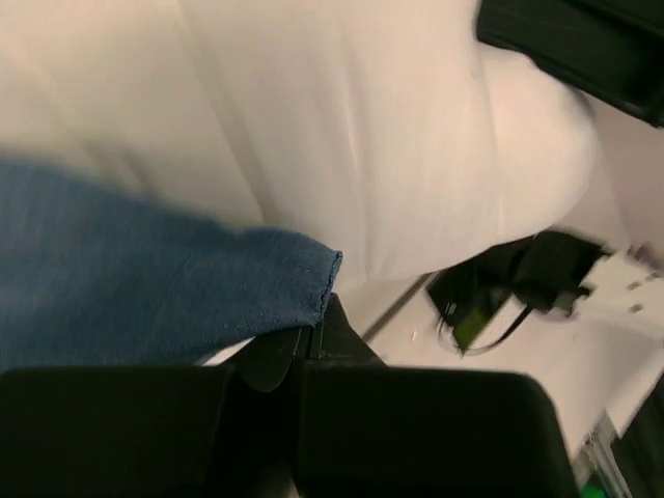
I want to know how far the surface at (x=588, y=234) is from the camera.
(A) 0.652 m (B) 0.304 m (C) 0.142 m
A
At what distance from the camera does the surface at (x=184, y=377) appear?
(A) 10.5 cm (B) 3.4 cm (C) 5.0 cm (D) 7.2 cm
B
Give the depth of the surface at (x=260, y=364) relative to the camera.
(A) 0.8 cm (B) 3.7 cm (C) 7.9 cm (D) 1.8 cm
C
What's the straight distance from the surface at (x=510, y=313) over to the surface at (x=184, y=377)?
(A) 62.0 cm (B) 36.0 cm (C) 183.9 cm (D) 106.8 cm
A
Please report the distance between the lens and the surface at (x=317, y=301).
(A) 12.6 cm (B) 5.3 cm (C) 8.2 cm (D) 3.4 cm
A
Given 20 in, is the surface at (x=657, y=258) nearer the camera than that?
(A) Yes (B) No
B
